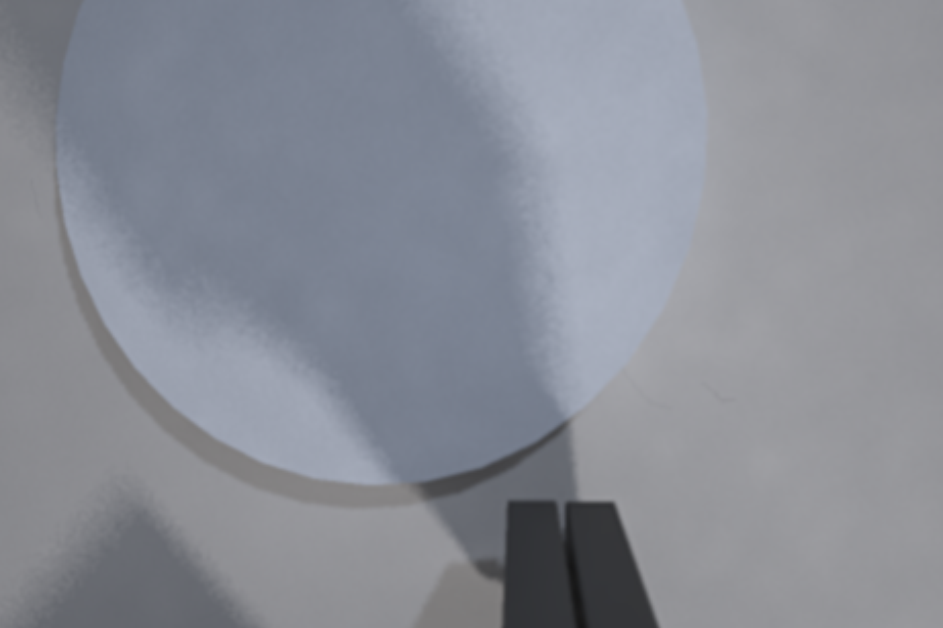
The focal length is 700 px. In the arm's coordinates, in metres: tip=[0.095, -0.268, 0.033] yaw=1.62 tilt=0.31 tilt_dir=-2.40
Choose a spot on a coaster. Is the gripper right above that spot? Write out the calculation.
Coaster: at (381, 136)
Going straight down, the gripper lands at: (563, 550)
Offset right in the picture ≈ -0.025 m
Offset up in the picture ≈ 0.059 m
Picture right, in the arm's axes = (cos(yaw), sin(yaw)) = (cos(1.62), sin(1.62)) = (-0.049, 0.999)
Picture up, in the arm's axes = (-sin(yaw), cos(yaw)) = (-0.999, -0.049)
Move = offset right × picture right + offset up × picture up = -0.025 × (-0.049, 0.999) + 0.059 × (-0.999, -0.049) = (-0.058, -0.028) m
Goal = tip + move = (0.095, -0.268) + (-0.058, -0.028) = (0.037, -0.296) m
Length of the move = √((-0.058)² + (-0.028)²) = 0.064 m
Lined up (within 0.02 m)? 0.064 ≥ 0.02, so no
